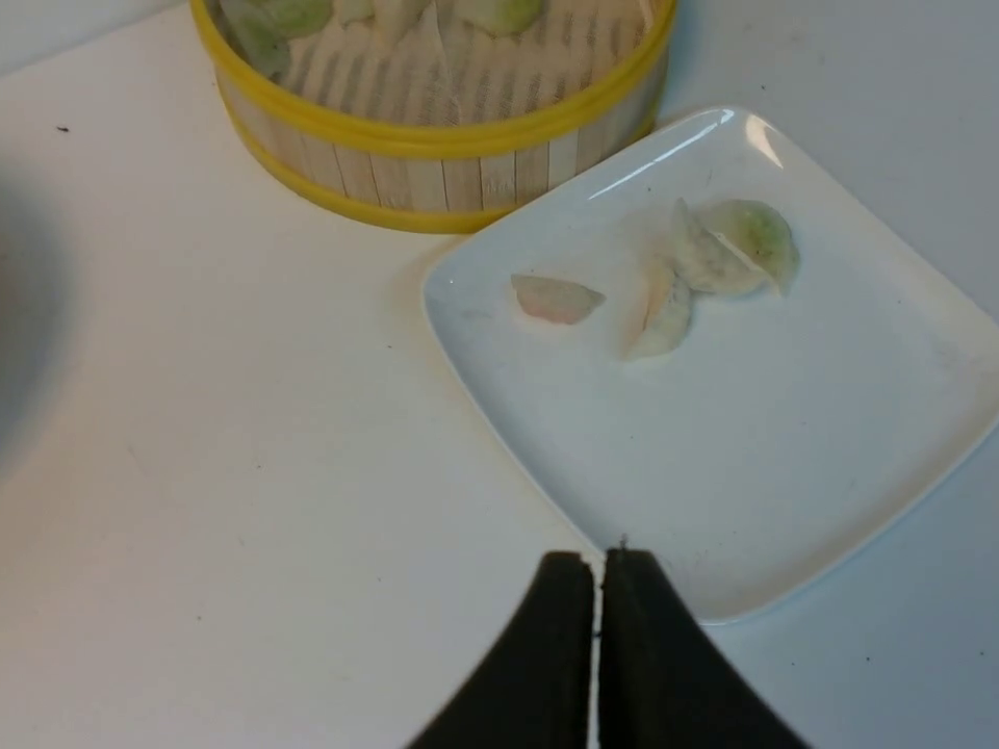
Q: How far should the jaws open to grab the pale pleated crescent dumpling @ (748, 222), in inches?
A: 1.1 inches.
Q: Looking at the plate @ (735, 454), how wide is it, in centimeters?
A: 24.2 centimeters.
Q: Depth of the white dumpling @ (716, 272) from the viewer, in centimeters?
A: 50.1 centimeters.
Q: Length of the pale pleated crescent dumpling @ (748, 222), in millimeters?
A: 56 millimeters.
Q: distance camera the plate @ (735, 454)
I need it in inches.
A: 17.9 inches.
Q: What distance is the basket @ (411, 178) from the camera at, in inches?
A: 18.7 inches.
